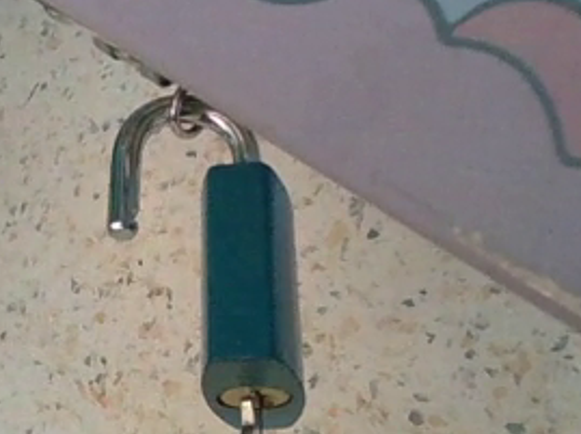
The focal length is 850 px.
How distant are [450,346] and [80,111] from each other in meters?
0.11

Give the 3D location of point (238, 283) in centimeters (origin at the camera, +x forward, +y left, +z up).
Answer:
(8.9, 0.6, -0.7)

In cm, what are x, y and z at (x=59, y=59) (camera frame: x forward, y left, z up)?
(21.2, 5.9, 4.0)

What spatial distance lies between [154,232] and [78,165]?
32 millimetres

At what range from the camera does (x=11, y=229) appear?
0.21 metres

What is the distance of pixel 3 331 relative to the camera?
0.661 feet

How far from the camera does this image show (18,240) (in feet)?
0.67

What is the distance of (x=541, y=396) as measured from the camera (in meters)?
0.13

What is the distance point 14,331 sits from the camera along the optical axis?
0.20 metres

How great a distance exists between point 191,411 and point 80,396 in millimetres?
32

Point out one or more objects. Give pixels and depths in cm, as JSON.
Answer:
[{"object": "padlock", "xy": [253, 283], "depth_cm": 8.9}]

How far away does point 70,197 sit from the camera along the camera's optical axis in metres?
0.20

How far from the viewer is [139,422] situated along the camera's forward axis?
6.76 inches

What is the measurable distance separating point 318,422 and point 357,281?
26 mm

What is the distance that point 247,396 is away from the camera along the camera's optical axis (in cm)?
9.0
